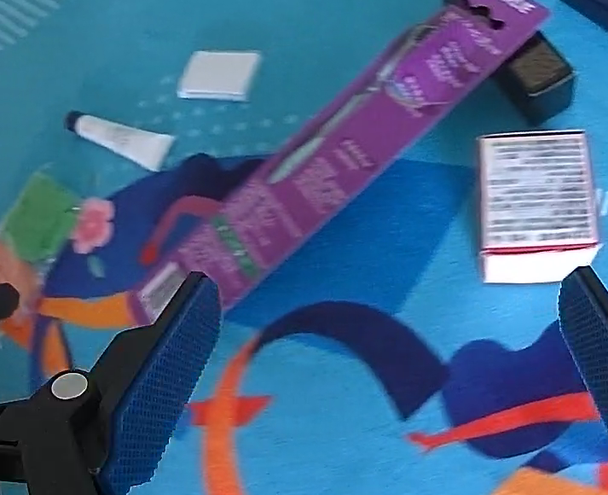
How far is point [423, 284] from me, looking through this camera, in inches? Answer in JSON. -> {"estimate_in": 8}
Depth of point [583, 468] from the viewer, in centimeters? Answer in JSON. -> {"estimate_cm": 16}
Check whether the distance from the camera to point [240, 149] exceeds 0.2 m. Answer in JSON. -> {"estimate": true}
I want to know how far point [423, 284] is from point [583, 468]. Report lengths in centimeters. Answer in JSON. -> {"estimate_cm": 10}
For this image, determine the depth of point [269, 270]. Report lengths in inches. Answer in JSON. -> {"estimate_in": 8}
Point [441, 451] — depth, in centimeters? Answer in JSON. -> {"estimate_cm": 18}
